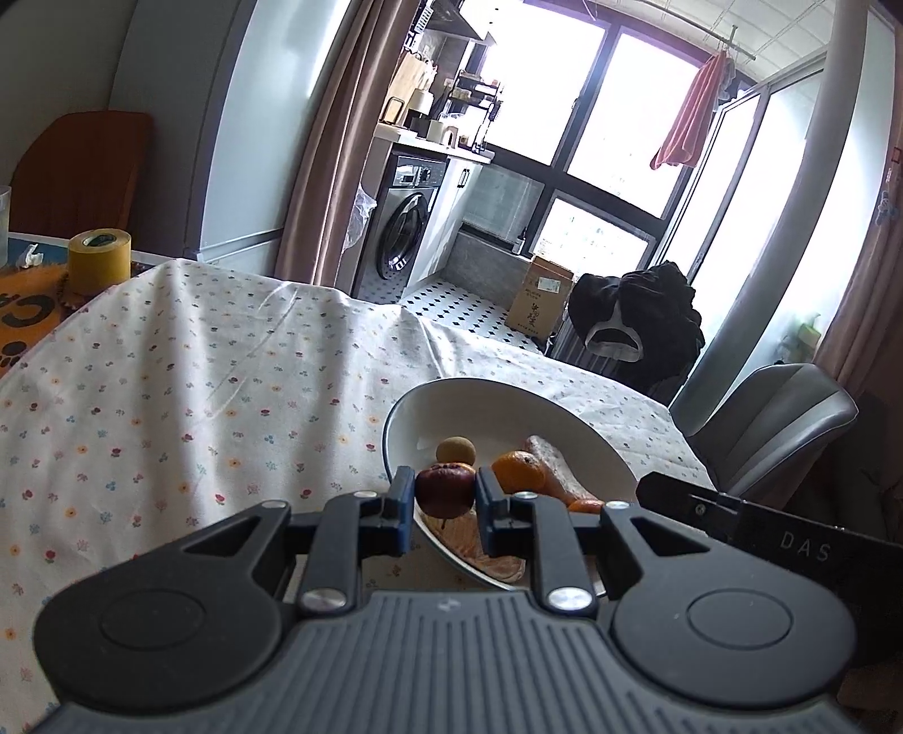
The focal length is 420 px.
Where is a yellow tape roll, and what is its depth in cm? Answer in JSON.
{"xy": [99, 253], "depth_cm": 30.3}
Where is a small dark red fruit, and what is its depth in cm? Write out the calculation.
Position in the image: (443, 488)
Edge pixels: (445, 463), (445, 519)
Size in the image = 519 − 463 = 56 px
Physical size ≈ 1.9 cm
Depth = focal length × physical size / size in the image = 420 × 1.9 / 56 = 14.2 cm
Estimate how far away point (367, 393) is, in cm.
35.1
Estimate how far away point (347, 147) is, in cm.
105.3
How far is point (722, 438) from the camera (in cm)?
107.6
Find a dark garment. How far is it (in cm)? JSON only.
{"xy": [653, 299], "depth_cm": 111.1}
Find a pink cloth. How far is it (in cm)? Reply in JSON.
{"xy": [682, 149], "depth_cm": 154.7}
